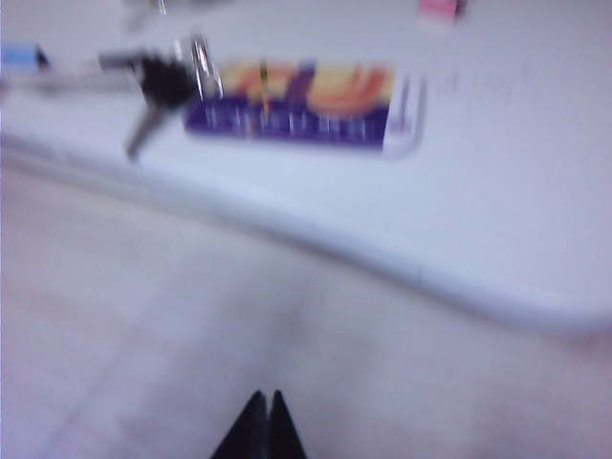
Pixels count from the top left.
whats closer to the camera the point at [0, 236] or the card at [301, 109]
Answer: The card at [301, 109].
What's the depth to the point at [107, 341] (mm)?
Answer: 205 mm.
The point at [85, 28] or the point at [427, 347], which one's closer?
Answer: The point at [427, 347].
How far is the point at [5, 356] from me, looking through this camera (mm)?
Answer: 202 mm.
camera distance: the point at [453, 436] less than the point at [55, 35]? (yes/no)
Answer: Yes.
